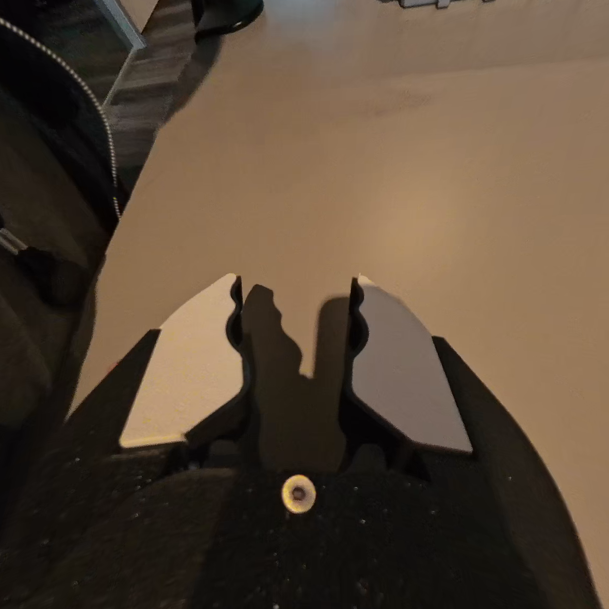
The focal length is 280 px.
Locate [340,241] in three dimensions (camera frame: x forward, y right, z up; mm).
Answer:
(175, 21, 39)

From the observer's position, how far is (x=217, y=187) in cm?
21.3

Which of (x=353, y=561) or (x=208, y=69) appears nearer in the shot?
(x=353, y=561)

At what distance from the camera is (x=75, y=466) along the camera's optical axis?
0.06 meters

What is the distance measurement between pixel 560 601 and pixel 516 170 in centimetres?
18.9

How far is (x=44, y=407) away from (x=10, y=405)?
0.060 feet

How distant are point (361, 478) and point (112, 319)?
0.20 m

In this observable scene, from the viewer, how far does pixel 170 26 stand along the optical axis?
180.7cm

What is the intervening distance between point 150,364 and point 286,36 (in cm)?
31.9

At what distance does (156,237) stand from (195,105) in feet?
0.46

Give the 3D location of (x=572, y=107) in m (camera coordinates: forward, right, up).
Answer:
(0.169, 0.158, 0.117)

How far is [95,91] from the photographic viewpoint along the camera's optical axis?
1.75m

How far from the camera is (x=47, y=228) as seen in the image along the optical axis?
0.600ft

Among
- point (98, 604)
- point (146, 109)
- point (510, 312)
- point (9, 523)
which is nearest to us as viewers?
point (98, 604)

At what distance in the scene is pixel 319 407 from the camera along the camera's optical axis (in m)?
0.15

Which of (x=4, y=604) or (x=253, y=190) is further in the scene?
(x=253, y=190)

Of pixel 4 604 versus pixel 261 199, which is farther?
pixel 261 199

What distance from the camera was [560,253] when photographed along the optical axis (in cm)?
14.6

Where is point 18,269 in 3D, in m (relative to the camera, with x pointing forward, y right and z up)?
(0.166, -0.174, 0.021)

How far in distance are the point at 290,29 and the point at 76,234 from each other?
0.26 metres

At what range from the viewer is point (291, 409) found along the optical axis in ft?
0.49

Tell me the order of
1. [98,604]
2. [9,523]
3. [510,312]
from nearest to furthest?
[98,604] → [510,312] → [9,523]

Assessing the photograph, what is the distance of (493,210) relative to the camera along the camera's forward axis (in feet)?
0.53
